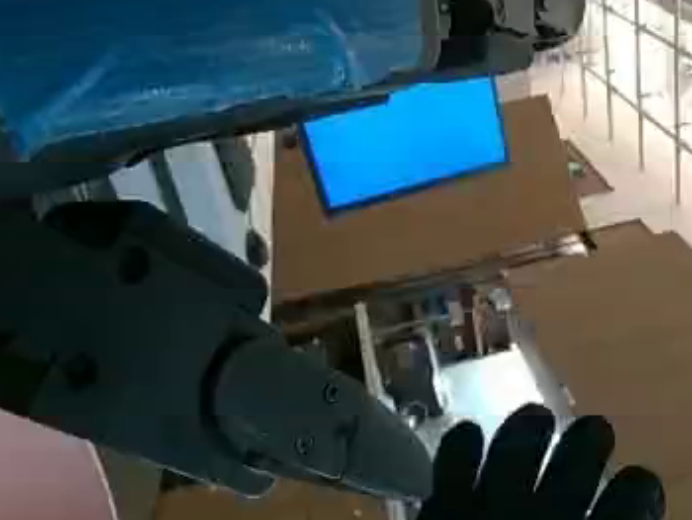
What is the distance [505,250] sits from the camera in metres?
3.85

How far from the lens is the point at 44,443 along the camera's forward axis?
328 mm

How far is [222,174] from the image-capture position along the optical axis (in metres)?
1.21

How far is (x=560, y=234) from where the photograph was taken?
3.87 meters

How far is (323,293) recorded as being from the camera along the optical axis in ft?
12.48

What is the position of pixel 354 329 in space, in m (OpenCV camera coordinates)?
(0.049, 0.317, 3.615)

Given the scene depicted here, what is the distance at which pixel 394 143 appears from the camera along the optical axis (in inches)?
53.61

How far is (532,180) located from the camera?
4069 millimetres

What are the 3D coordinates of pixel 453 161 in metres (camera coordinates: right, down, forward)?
(0.197, -0.179, 1.392)

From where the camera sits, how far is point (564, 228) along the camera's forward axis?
3.88 meters

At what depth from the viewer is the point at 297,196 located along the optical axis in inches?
163.38
